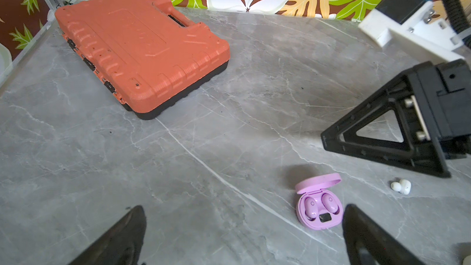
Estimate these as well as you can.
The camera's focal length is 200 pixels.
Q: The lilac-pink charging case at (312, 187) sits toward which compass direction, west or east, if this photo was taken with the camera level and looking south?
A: west
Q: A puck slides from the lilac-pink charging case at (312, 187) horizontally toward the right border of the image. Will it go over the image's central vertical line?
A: no
